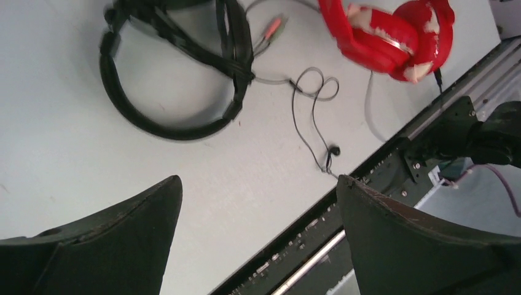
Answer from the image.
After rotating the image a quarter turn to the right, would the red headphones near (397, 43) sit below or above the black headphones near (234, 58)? Below.
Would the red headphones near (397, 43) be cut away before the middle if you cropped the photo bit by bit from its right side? Yes.
